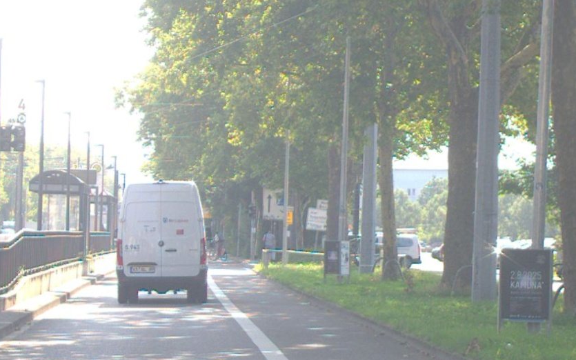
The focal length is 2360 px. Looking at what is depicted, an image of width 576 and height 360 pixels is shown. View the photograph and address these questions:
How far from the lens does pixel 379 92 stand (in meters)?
64.0

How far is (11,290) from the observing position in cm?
3945

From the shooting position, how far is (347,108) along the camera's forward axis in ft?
234

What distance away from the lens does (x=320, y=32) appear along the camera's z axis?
63.8 m

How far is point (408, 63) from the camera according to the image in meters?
68.2
